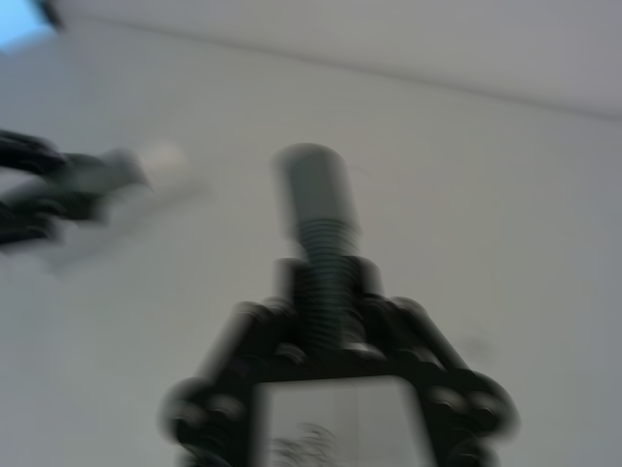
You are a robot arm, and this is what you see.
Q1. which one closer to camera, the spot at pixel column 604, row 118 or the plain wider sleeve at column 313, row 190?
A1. The plain wider sleeve at column 313, row 190

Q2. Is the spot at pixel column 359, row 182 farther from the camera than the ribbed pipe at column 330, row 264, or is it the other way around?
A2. The spot at pixel column 359, row 182

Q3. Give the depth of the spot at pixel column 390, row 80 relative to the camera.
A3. Roughly 0.368 m

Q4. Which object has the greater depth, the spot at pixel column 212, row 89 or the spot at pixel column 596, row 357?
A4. The spot at pixel column 212, row 89

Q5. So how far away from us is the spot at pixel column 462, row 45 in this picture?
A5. Roughly 0.351 m

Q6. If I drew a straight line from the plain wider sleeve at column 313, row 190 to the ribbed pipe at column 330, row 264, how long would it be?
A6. Roughly 0.035 m

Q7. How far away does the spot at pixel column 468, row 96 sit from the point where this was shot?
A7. Roughly 0.345 m

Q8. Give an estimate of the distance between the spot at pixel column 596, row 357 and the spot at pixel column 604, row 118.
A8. Roughly 0.217 m

